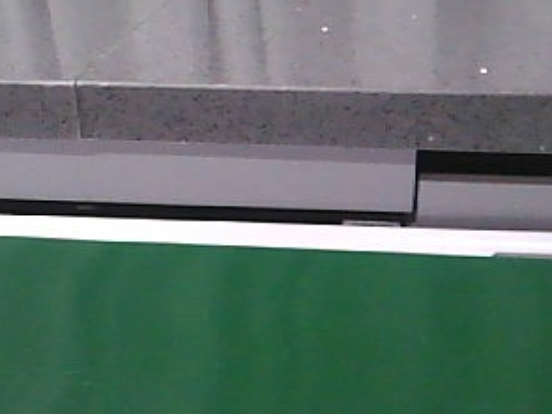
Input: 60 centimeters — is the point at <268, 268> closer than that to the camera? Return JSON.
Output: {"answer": true}
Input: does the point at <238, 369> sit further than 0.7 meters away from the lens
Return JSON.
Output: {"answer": false}
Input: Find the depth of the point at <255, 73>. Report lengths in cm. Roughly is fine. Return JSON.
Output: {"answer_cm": 61}
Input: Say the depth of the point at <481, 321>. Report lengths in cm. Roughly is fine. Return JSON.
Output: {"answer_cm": 37}
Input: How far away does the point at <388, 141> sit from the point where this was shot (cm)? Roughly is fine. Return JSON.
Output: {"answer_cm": 59}
